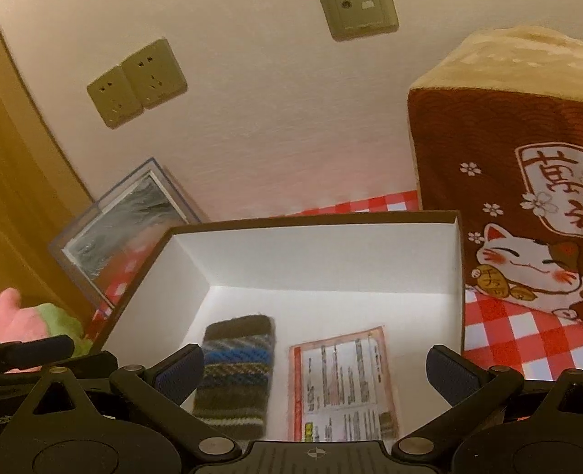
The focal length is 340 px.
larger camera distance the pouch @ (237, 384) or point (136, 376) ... pouch @ (237, 384)
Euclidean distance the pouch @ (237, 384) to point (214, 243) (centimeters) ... 17
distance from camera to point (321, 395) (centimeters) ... 31
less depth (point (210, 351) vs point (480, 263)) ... point (480, 263)
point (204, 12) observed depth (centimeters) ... 37
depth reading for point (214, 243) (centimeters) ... 41
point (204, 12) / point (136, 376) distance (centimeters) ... 45
